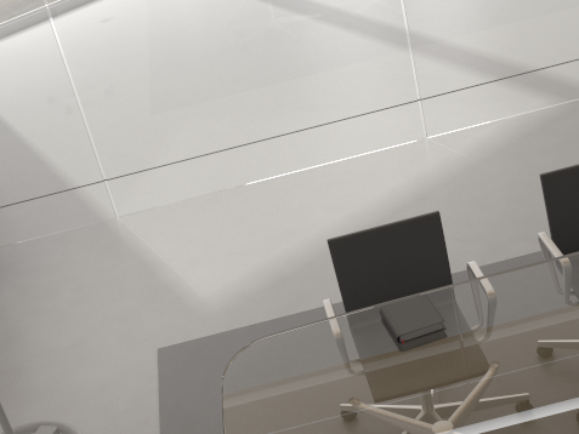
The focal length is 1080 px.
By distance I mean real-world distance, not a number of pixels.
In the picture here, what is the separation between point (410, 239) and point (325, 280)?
1334mm

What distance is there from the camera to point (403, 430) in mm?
3016

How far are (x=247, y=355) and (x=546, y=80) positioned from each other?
346cm

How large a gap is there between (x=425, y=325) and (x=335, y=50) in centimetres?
296

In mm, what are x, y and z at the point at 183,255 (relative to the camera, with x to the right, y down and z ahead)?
(-565, 205, 5750)

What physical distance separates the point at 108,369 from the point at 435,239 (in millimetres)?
1810

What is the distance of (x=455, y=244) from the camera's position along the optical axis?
5.25 m

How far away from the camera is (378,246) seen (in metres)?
3.92

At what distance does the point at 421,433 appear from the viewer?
299 centimetres

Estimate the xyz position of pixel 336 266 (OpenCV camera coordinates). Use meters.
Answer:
(0.17, 0.18, 3.92)

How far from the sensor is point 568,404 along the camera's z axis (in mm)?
2966

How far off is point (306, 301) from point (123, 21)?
1.90 metres

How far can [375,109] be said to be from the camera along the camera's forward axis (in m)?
6.24

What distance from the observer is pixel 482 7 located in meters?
6.04

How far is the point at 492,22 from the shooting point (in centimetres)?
609

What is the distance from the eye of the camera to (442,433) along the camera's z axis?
297 centimetres

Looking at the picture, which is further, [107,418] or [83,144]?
[83,144]

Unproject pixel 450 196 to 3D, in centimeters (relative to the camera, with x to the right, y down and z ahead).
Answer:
(85, -10, 567)

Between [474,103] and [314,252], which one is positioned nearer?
[314,252]

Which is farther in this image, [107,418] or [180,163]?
[180,163]

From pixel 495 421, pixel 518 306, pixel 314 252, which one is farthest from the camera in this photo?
pixel 314 252

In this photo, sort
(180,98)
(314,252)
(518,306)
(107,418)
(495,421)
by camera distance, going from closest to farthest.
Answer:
(495,421), (518,306), (107,418), (314,252), (180,98)

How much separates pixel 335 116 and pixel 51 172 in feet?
5.46
